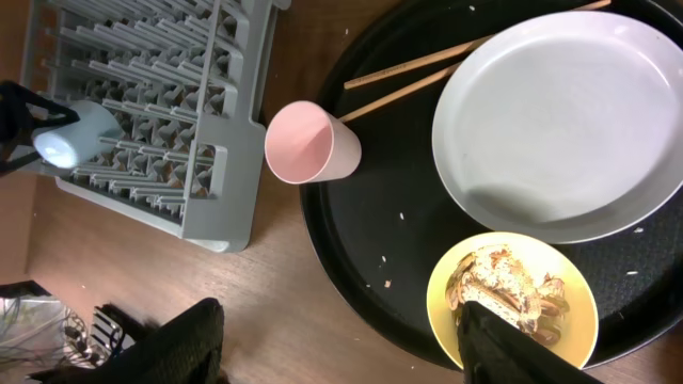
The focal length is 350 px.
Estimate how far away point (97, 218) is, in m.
0.66
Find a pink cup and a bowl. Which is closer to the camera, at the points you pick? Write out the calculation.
Pink cup: pixel (312, 143), depth ~ 36.2 cm
Bowl: pixel (541, 257), depth ~ 27.6 cm
Comparison: 27.6 < 36.2
Closer: bowl
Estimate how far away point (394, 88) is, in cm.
37.0
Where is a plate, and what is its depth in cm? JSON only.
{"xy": [558, 134], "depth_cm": 29.2}
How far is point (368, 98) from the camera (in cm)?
38.5
